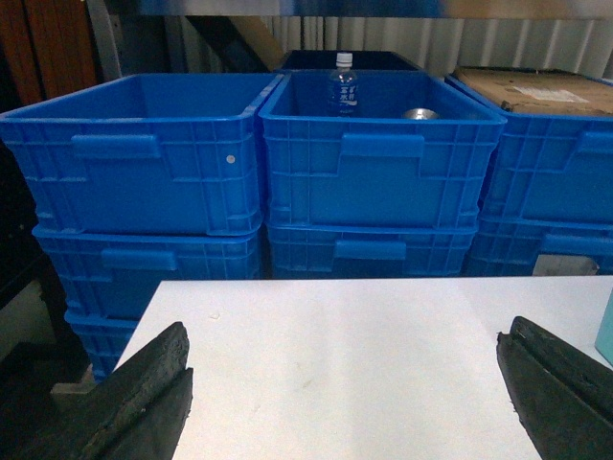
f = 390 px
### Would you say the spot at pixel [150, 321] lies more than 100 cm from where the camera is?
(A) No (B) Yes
A

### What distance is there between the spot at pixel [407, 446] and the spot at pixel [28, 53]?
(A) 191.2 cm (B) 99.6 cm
B

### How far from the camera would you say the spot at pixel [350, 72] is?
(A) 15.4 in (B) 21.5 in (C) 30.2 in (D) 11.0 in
C

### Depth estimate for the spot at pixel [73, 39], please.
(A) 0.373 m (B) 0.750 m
B

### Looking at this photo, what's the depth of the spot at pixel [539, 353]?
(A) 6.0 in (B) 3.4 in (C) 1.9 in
B

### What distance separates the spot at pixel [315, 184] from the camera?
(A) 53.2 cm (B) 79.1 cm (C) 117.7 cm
A

